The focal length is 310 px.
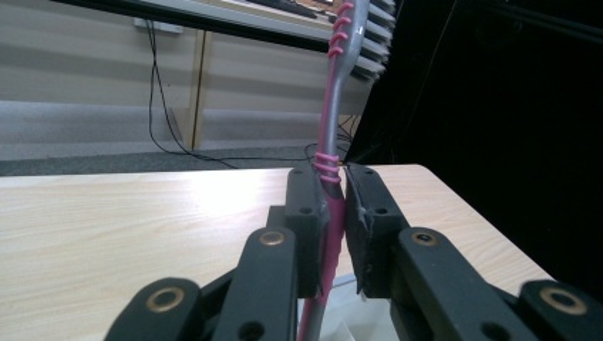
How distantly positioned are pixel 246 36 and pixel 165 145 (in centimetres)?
80.0

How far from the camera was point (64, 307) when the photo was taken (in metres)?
0.268

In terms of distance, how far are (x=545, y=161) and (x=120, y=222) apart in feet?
3.973

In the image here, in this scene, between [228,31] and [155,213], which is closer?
[155,213]

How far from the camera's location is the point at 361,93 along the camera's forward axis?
1900 mm

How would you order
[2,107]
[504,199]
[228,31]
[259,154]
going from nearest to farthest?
[228,31]
[504,199]
[2,107]
[259,154]

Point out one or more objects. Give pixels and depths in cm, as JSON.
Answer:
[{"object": "pink toothbrush", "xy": [332, 192], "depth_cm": 9.9}]

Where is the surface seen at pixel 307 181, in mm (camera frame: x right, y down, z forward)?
(2, 3, 94)

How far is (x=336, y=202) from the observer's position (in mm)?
98

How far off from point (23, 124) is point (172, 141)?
0.578 m

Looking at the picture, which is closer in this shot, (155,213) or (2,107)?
(155,213)

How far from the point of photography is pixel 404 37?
1373mm

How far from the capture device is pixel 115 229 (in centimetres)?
34.6

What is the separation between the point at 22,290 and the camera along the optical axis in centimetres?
27.0

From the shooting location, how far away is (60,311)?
265 mm

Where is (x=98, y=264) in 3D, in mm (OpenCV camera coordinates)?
(-203, 95, 307)

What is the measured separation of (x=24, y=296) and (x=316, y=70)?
5.104 feet

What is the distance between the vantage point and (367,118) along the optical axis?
1.621 metres
